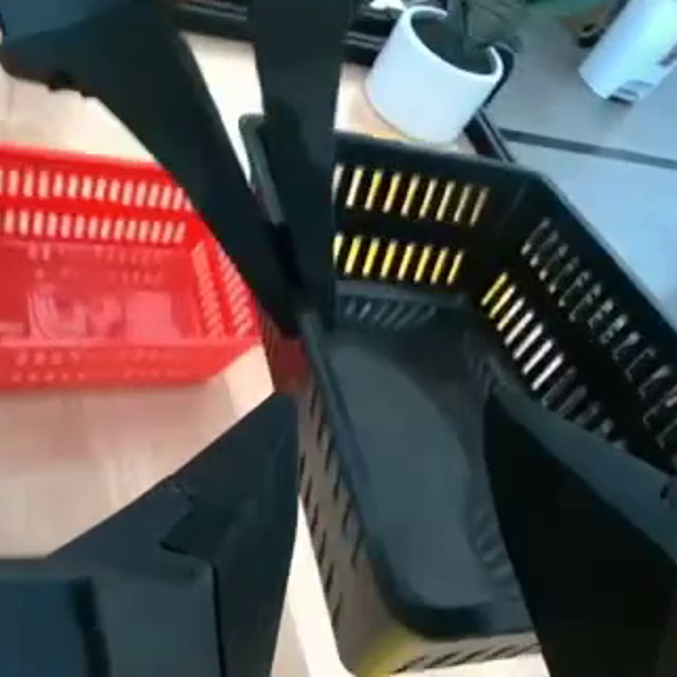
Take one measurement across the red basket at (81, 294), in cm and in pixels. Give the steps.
Physical size: about 11.4 cm
Edge pixels: (80, 385), (93, 158)
Size in pixels = sqrt((93 - 80)^2 + (385 - 158)^2) = 227 px
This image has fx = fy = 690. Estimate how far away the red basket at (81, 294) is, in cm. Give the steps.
Distance = focal length * physical size / size in pixels = 690 * 11.4 / 227 = 34.7 cm
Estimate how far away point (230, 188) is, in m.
0.13
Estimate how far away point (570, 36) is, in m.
3.32
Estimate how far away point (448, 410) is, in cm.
18.4
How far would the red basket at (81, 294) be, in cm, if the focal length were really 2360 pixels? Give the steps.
Distance = focal length * physical size / size in pixels = 2360 * 11.4 / 227 = 118.5 cm
